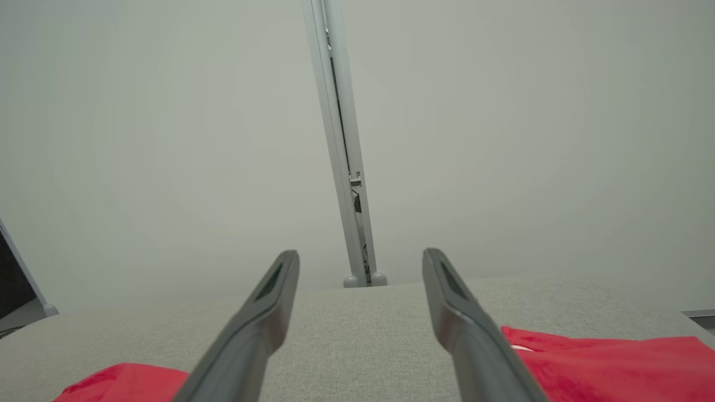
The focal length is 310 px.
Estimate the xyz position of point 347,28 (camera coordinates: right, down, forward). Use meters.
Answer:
(-0.021, -0.346, 0.651)

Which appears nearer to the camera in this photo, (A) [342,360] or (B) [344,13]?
(A) [342,360]

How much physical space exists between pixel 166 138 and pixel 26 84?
368mm

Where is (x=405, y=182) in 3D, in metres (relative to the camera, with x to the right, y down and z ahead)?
(0.107, -0.040, 0.701)

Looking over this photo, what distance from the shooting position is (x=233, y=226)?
30.23 inches

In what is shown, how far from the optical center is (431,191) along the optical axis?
0.695 meters

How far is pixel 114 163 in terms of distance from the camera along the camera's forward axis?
75.1 centimetres

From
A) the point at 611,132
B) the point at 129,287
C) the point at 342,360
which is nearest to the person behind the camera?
the point at 342,360

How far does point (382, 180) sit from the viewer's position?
707mm

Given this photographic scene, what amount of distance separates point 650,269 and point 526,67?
529mm

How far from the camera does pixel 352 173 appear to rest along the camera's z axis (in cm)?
71.6

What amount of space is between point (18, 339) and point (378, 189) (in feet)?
2.352

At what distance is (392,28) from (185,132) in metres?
0.509

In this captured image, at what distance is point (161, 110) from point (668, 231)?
1.160 m

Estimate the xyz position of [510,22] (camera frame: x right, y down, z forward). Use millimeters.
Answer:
(292, -341, 612)

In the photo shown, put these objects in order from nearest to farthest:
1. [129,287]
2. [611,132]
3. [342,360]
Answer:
[342,360] < [611,132] < [129,287]

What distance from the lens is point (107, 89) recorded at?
0.712 metres

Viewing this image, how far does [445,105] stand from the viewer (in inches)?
25.93

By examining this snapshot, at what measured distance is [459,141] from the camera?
26.26 inches

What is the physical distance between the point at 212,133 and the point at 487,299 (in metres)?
0.668

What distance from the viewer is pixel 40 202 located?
2.586 ft

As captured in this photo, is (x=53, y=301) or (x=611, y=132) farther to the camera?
(x=53, y=301)
